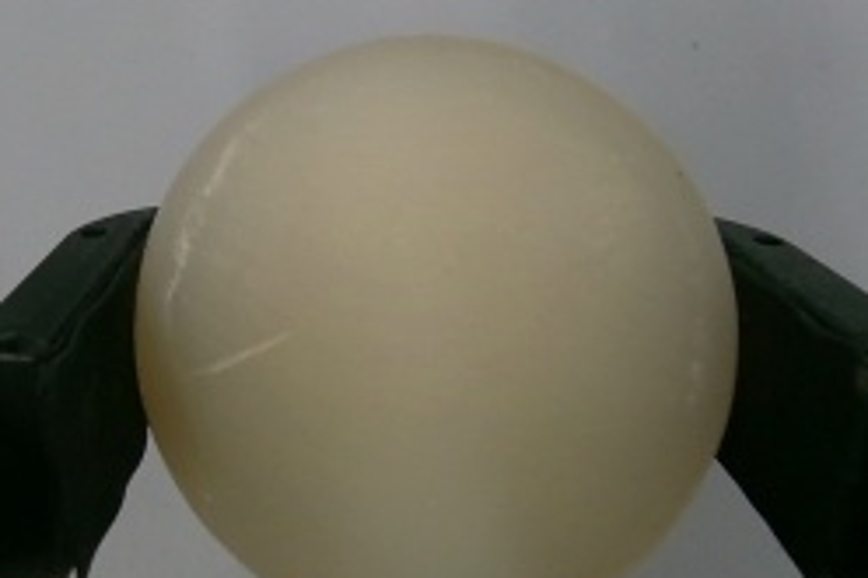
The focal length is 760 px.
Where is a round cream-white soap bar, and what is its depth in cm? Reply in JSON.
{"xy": [439, 296], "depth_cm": 6.3}
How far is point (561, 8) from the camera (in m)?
0.149
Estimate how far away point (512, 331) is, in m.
0.063
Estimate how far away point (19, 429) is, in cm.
5.9
